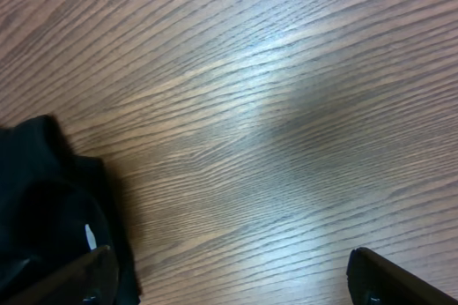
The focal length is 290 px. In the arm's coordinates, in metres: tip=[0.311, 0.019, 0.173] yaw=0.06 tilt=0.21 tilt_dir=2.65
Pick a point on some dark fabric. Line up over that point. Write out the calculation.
Dark fabric: pixel (21, 176)
Spot straight below the gripper: (268, 134)
Error right in the image: about -0.269 m
Error up in the image: about -0.058 m
Image right, in the arm's axes = (cos(yaw), sin(yaw)) = (cos(0.06), sin(0.06)) = (0.998, 0.060)
Image up, in the arm's axes = (-sin(yaw), cos(yaw)) = (-0.060, 0.998)
Move = error right * image right + error up * image up = -0.269 * (0.998, 0.060) + (-0.058) * (-0.060, 0.998) = (-0.265, -0.074) m
Target = tip + move = (0.311, 0.019) + (-0.265, -0.074) = (0.046, -0.055) m
Length of the move = sqrt((-0.265)^2 + (-0.074)^2) = 0.275 m
Lined up to begin with (within 0.02 m)? 0.275 >= 0.02, so no
